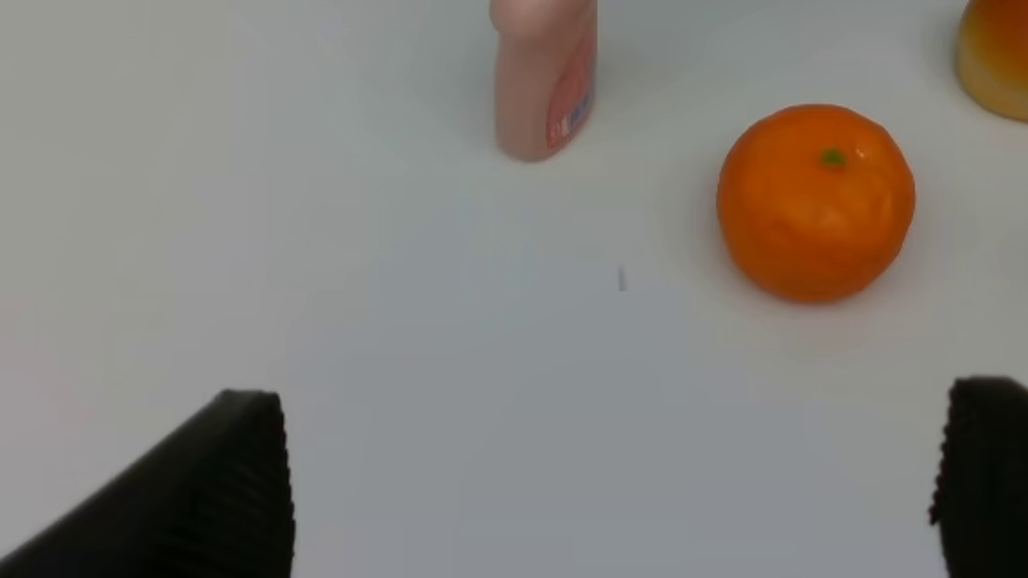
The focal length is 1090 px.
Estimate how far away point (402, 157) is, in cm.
45.2
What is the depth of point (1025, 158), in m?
0.458
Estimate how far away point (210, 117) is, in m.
0.460
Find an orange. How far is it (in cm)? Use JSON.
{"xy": [815, 187], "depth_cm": 38.5}
